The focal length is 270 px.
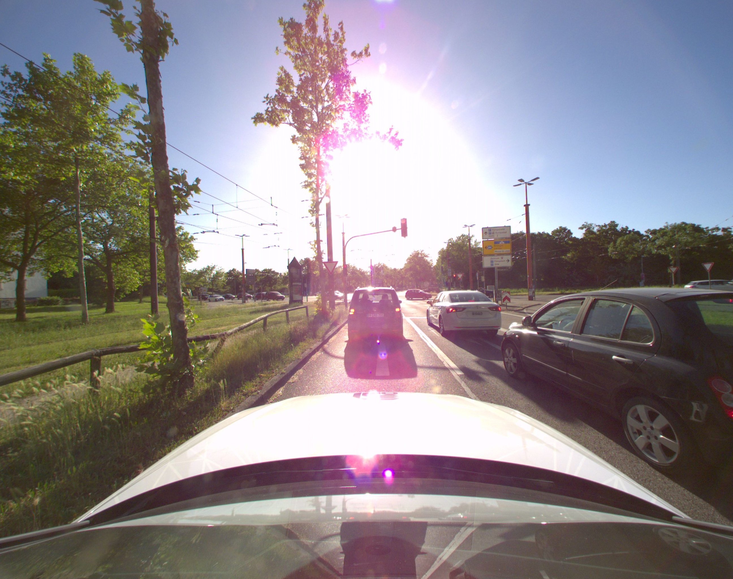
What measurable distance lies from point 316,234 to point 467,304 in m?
7.48

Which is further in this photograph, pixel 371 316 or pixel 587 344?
pixel 371 316

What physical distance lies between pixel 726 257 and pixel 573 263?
74.6 ft

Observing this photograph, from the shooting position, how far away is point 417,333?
938 cm

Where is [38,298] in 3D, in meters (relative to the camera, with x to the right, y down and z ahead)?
(-47.66, 1.49, 39.30)

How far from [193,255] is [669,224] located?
177ft

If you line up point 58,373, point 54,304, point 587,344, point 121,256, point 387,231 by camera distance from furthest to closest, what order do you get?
1. point 54,304
2. point 121,256
3. point 387,231
4. point 58,373
5. point 587,344

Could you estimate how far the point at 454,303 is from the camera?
848 centimetres

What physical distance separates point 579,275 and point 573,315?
72117mm

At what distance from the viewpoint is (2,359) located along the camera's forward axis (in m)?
6.35

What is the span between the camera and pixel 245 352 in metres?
5.38

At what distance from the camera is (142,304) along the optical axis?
140ft

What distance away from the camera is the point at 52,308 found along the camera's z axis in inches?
1240

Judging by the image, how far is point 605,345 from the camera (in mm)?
2759

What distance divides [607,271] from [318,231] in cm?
7003

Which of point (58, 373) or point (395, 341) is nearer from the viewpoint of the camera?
point (58, 373)

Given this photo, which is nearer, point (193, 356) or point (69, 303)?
point (193, 356)

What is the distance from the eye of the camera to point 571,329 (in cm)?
343

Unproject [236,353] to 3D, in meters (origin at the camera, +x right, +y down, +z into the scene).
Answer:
(-2.51, 1.20, 5.10)

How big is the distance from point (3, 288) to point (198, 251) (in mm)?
28320

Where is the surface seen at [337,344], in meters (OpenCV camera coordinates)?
(-0.98, 1.59, 7.81)

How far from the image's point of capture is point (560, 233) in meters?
65.4

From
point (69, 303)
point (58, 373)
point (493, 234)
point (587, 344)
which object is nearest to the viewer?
point (587, 344)
